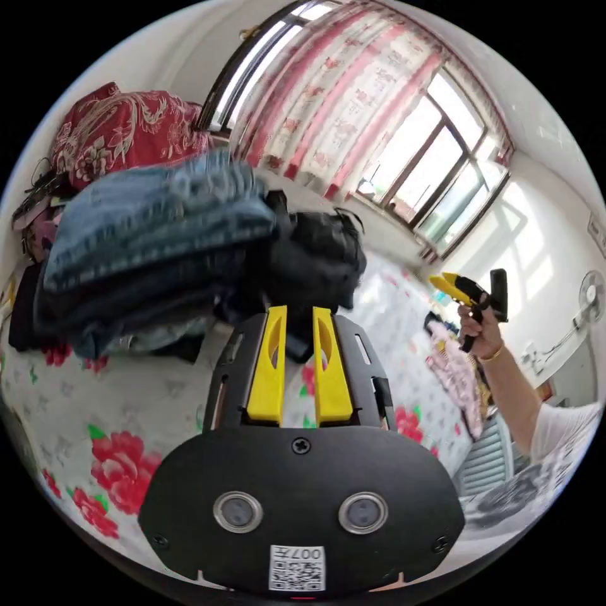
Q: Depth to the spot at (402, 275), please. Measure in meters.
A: 2.16 metres
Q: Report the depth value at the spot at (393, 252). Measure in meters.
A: 2.52 metres
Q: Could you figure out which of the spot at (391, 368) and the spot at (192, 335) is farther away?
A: the spot at (391, 368)
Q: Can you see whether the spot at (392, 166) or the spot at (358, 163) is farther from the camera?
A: the spot at (392, 166)
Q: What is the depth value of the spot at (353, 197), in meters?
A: 1.83 metres
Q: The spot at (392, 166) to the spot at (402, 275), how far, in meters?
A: 1.54 metres
